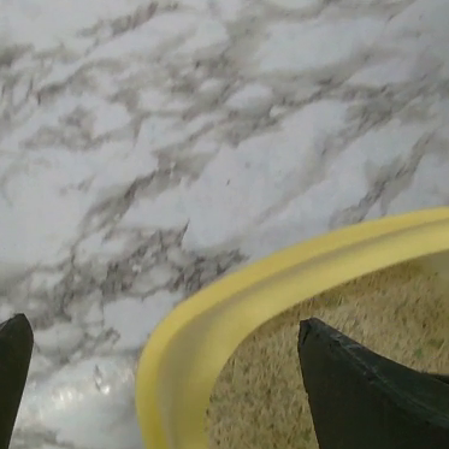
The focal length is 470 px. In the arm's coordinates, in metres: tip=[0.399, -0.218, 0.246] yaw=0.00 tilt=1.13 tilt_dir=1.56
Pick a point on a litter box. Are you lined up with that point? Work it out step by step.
Litter box: pixel (213, 322)
Spot straight below the gripper: (169, 356)
Error right in the picture: about 0.022 m
Error up in the picture: about 0.014 m
Picture right, in the arm's axes = (cos(yaw), sin(yaw)) = (cos(0.00), sin(0.00)) = (1.000, 0.000)
Picture up, in the arm's axes = (-sin(yaw), cos(yaw)) = (0.000, 1.000)
Move = error right * picture right + error up * picture up = 0.022 * (1.000, 0.000) + 0.014 * (0.000, 1.000) = (0.022, 0.014) m
New position = tip + move = (0.399, -0.218) + (0.022, 0.014) = (0.421, -0.204) m
Length of the move = sqrt(0.022^2 + 0.014^2) = 0.026 m
Lined up (within 0.02 m)? 0.026 >= 0.02, so no
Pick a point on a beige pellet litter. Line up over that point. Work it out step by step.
Beige pellet litter: pixel (401, 311)
Spot straight below the gripper: (169, 356)
Error right in the picture: about 0.174 m
Error up in the picture: about 0.039 m
Picture right, in the arm's axes = (cos(yaw), sin(yaw)) = (cos(0.00), sin(0.00)) = (1.000, 0.000)
Picture up, in the arm's axes = (-sin(yaw), cos(yaw)) = (0.000, 1.000)
Move = error right * picture right + error up * picture up = 0.174 * (1.000, 0.000) + 0.039 * (0.000, 1.000) = (0.174, 0.039) m
New position = tip + move = (0.399, -0.218) + (0.174, 0.039) = (0.573, -0.179) m
Length of the move = sqrt(0.174^2 + 0.039^2) = 0.178 m
Lined up to begin with (within 0.02 m)? 0.178 >= 0.02, so no
